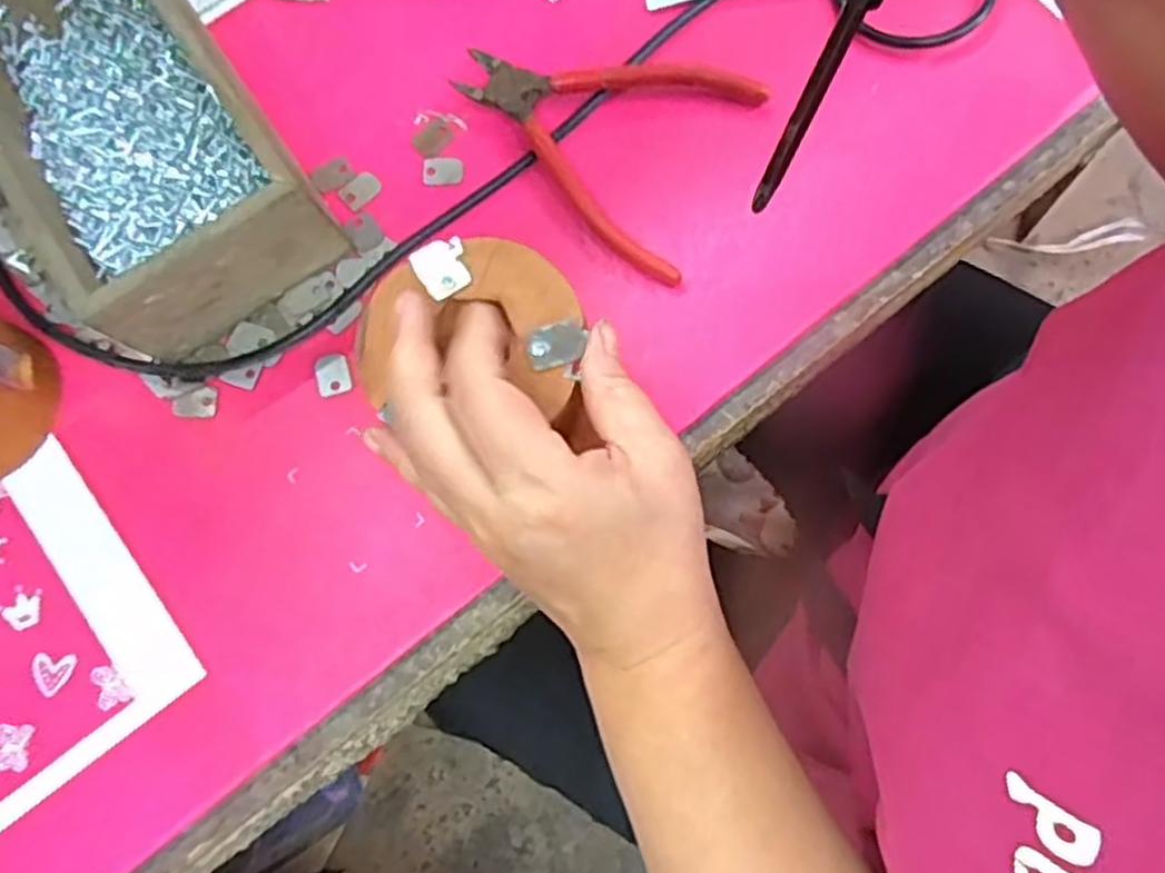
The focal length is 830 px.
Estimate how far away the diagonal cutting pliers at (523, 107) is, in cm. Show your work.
Edge pixels: (471, 51), (676, 287)
True size parallel to the image plane ≈ 15.3 cm
Size in pixels = √((676 - 471)² + (287 - 51)²) = 313 px
Distance from the camera = focal length × true size / size in pixels = 830 × 15.3 / 313 = 40.6 cm
